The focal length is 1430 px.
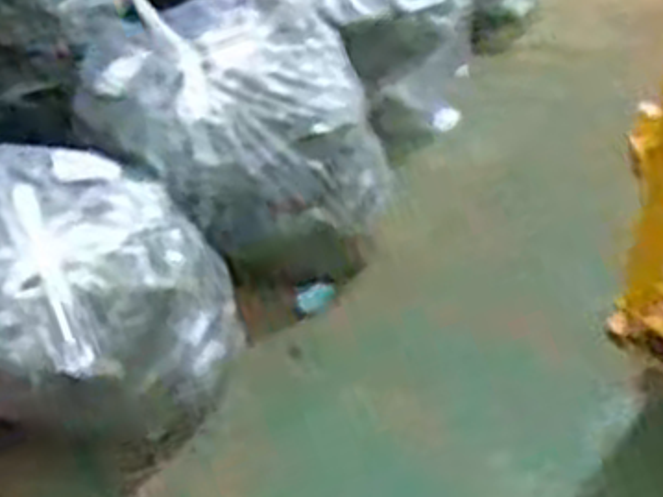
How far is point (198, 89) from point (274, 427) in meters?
0.387

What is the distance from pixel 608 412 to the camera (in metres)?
1.602

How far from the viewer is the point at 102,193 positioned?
5.270ft

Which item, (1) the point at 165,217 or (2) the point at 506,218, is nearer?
(1) the point at 165,217

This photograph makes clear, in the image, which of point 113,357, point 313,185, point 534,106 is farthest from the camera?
point 534,106

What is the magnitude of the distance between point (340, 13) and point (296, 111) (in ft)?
0.650

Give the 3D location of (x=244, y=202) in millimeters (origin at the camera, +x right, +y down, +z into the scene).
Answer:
(-98, -53, 1636)

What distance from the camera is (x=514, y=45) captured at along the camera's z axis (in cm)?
200.7

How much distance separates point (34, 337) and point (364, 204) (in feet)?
1.429

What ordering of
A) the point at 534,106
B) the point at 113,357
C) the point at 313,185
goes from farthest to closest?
1. the point at 534,106
2. the point at 313,185
3. the point at 113,357

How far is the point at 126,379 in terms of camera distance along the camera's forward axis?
4.961 ft

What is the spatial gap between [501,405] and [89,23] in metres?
0.680

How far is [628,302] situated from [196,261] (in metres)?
0.479

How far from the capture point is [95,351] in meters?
1.477

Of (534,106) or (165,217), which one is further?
(534,106)

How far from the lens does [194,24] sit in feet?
5.554

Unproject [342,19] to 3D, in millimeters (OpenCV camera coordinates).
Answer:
(14, -283, 1766)

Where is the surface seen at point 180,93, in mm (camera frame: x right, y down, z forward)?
(-169, -174, 1614)

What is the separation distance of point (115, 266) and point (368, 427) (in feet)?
1.060

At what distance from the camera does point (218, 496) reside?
153.9 centimetres

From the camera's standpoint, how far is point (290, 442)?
155.3cm

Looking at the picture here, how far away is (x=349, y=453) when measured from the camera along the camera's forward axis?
5.083 ft

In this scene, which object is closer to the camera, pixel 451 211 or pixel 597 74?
pixel 451 211
